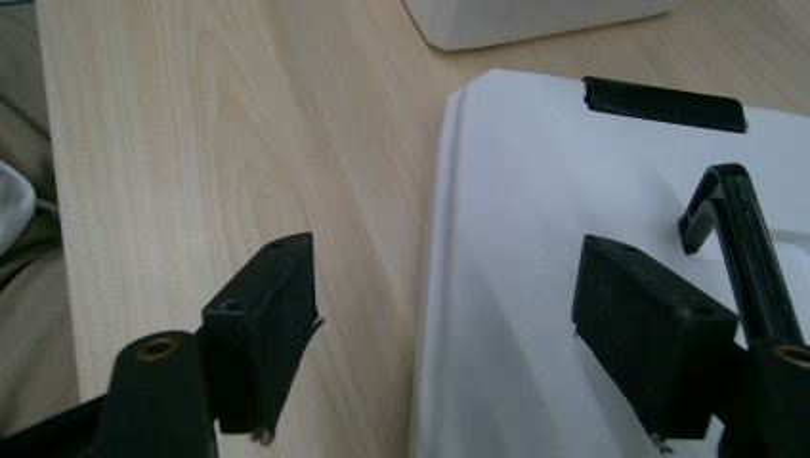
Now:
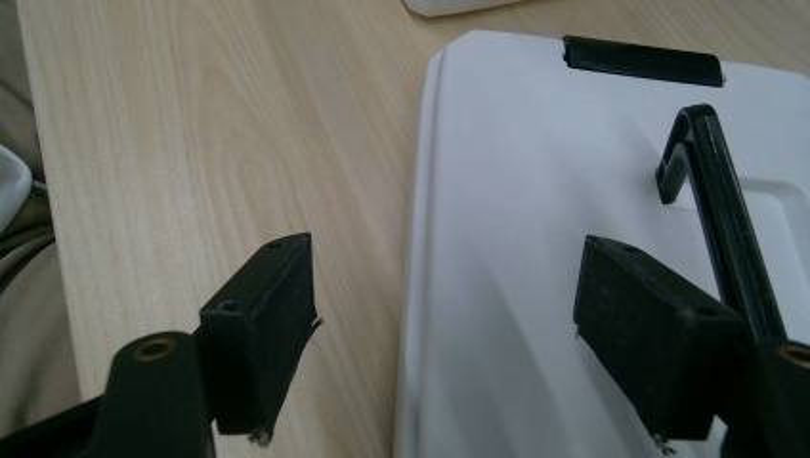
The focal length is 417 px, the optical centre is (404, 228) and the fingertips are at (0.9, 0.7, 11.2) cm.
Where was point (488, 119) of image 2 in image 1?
[508, 161]
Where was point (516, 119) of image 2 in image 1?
[537, 162]
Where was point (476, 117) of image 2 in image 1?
[496, 159]
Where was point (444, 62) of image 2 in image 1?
[464, 99]
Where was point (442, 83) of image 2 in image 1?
[462, 120]
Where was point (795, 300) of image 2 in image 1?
out of view
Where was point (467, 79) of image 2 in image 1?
[487, 119]
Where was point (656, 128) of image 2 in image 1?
[678, 175]
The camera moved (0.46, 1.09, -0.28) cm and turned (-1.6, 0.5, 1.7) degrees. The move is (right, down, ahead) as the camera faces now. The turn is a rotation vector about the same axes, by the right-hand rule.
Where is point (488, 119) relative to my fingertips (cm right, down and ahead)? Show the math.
Match in image 1: (508, 161)
Lens distortion: small
Without the rotation = (508, 161) rotated by (1.6, -0.5, -1.7) degrees = (502, 146)
Shift in y = 146 - 119 = 27 px
Pixels from centre = 146 - 228 = -82 px
Depth = (focal length * move down - pixels from centre * move ahead) / shift = (417 * 1.09 - (-82) * (-0.28)) / 27 = (454.53 - 22.96) / 27 = 431.57 / 27 = 16.0 cm
Right of the camera = (x - centre x) * depth / focal length = (488 - 404) * 16.0 / 417 = 3.2 cm
Down from the camera = (y - centre y) * depth / focal length = (119 - 228) * 16.0 / 417 = -4.2 cm
From the fingertips = (right, down, depth) - fingertips = (3.2, -4.2, 16.0) - (0.9, 0.7, 11.2) = (2.3, -4.9, 4.8) cm
Would the fingertips close on that exact spot? no
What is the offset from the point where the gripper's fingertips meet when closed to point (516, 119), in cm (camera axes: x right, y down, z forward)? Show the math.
Match in image 1: (537, 162)
Lens distortion: small
Without the rotation = (537, 162) rotated by (1.6, -0.5, -1.7) degrees = (531, 146)
Shift in y = 146 - 119 = 27 px
Pixels from centre = 146 - 228 = -82 px
Depth = (focal length * move down - pixels from centre * move ahead) / shift = (417 * 1.09 - (-82) * (-0.28)) / 27 = (454.53 - 22.96) / 27 = 431.57 / 27 = 16.0 cm
Right of the camera = (x - centre x) * depth / focal length = (516 - 404) * 16.0 / 417 = 4.3 cm
Down from the camera = (y - centre y) * depth / focal length = (119 - 228) * 16.0 / 417 = -4.2 cm
From the fingertips = (right, down, depth) - fingertips = (4.3, -4.2, 16.0) - (0.9, 0.7, 11.2) = (3.4, -4.9, 4.8) cm
Would the fingertips close on that exact spot? no
